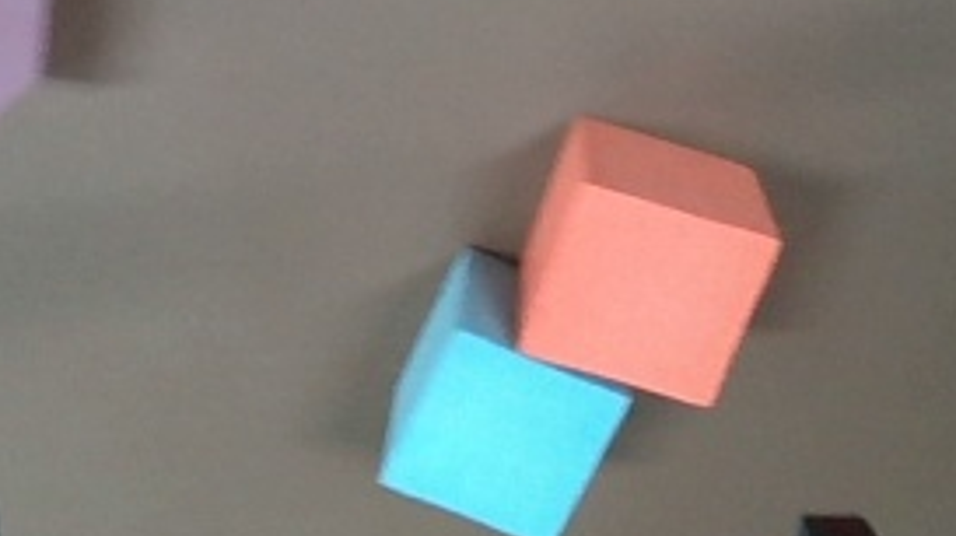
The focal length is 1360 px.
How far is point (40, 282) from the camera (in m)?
0.476
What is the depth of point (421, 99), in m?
0.451
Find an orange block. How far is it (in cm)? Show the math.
Position in the image: (649, 257)
Edge pixels: (609, 380), (686, 147)
Size in pixels = √((686 − 609)² + (380 − 147)²) = 245 px
Physical size ≈ 7.8 cm
Distance = focal length × physical size / size in pixels = 1360 × 7.8 / 245 = 43.3 cm
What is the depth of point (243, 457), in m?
0.493
